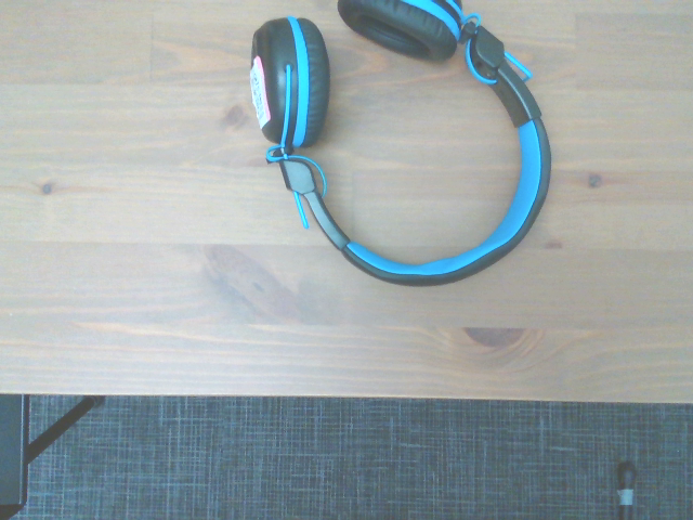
The camera is separated from the headband at (478, 254) by 14.6 inches.
The camera is separated from the spot at (2, 93) by 15.6 inches.
The z-distance from the camera to the spot at (519, 336) is 15.0 inches.
Between the spot at (35, 491) and the spot at (335, 353), the one lying at greater depth is the spot at (35, 491).
Measured in 3D, the distance from the spot at (519, 336) to the headband at (478, 254) is 2.2 inches.
The distance from the camera to the spot at (562, 98) is 15.3 inches.
The distance of the spot at (2, 93) from the spot at (13, 25) is about 1.7 inches.
